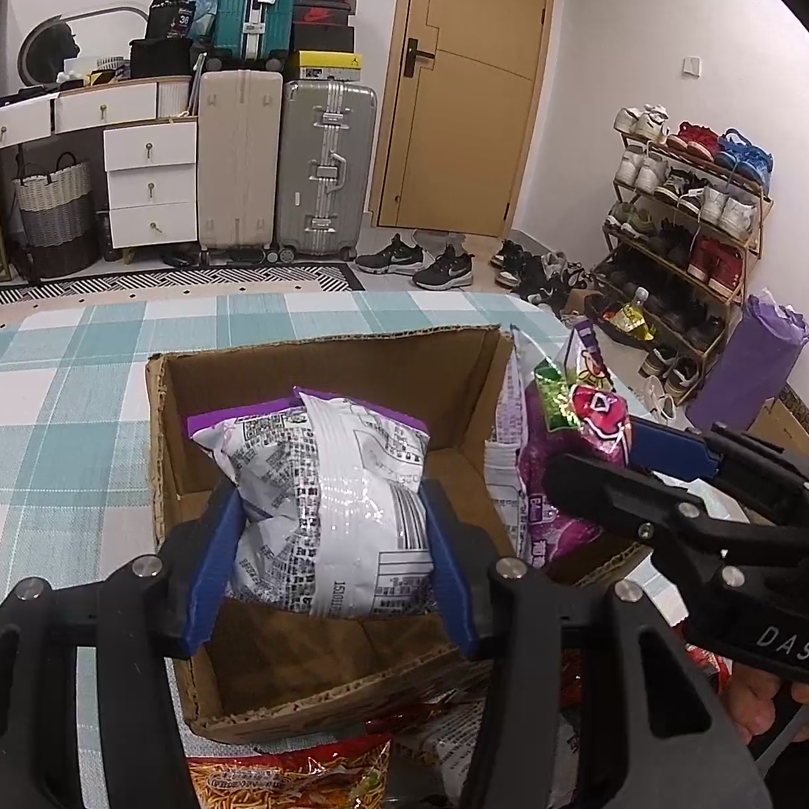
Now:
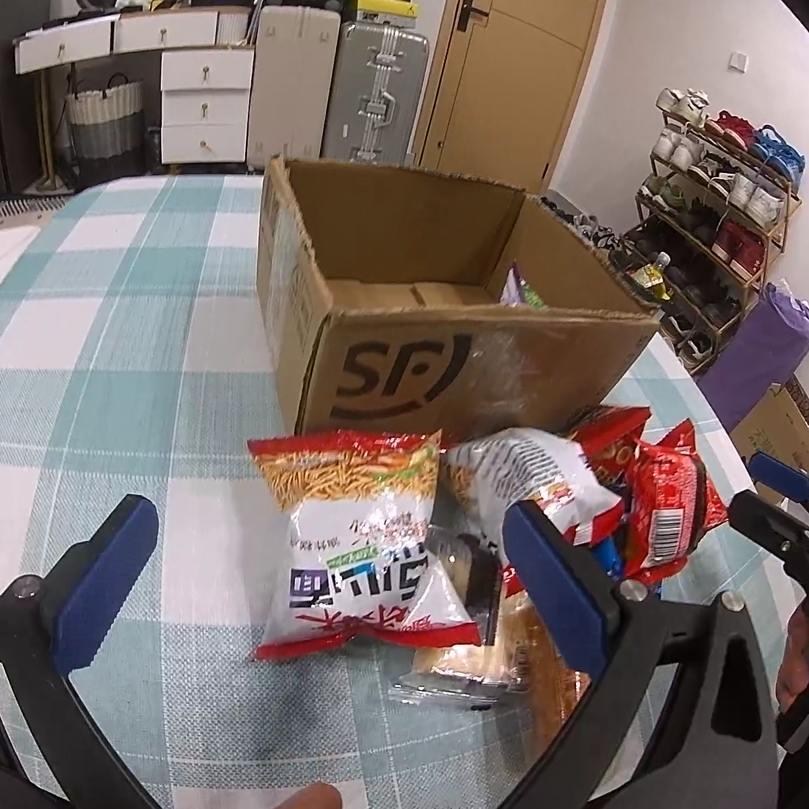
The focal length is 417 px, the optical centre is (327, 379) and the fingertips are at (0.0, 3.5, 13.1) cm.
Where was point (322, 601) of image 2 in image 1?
out of view
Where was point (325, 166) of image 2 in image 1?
[225, 356]
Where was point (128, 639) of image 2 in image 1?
out of view
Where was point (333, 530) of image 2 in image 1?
out of view
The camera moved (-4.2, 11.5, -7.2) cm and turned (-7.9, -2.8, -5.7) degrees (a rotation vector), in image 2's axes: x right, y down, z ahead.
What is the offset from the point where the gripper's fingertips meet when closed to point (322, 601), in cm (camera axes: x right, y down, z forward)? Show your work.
Match in image 1: out of view, so can't triangulate
Depth: about 17.1 cm
Right of the camera: about -0.2 cm
Down from the camera: about 10.1 cm
From the fingertips = (right, down, depth) - fingertips = (-0.2, 10.1, 17.1) - (0.0, 3.5, 13.1) = (-0.2, 6.6, 4.0) cm
Between the fingers? no
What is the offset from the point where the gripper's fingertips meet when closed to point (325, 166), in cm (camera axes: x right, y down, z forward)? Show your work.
Match in image 1: (225, 356)
Lens distortion: too large to triangulate
Depth: about 30.3 cm
Right of the camera: about -0.1 cm
Down from the camera: about -17.1 cm
From the fingertips = (right, down, depth) - fingertips = (-0.1, -17.1, 30.3) - (0.0, 3.5, 13.1) = (-0.1, -20.6, 17.2) cm
Between the fingers? no
